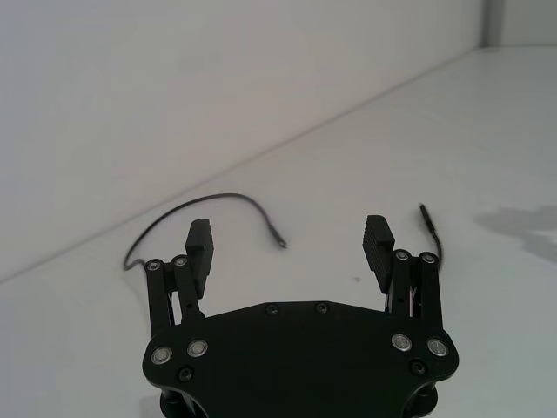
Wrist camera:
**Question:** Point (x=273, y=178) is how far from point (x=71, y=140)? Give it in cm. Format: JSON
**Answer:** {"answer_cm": 27.5}

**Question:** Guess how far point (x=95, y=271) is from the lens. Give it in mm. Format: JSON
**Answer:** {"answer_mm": 442}

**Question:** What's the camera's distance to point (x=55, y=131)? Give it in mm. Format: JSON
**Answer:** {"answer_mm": 433}

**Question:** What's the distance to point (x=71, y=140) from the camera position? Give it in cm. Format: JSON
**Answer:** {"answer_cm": 44.7}

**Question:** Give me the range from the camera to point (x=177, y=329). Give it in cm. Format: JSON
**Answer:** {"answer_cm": 10.5}

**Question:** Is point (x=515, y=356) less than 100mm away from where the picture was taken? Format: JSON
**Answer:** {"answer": false}

